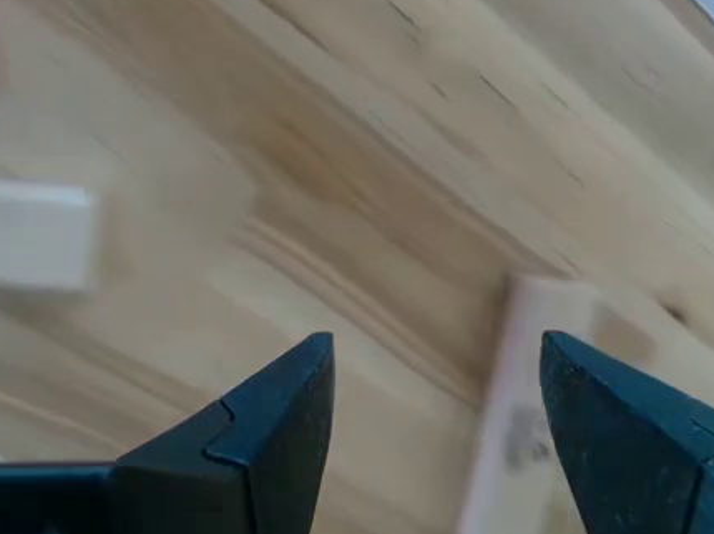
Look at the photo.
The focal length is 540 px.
**Question:** If the arm is centered on the pale wooden bar at column 525, row 435 and needs to be centered on the small pale cube at column 30, row 234, does it move left or right in the camera view?
**Answer:** left

**Question:** If the pale wooden bar at column 525, row 435 were mistakenly moved to exactly where the small pale cube at column 30, row 234 is, would it shift to the right or left?
**Answer:** left

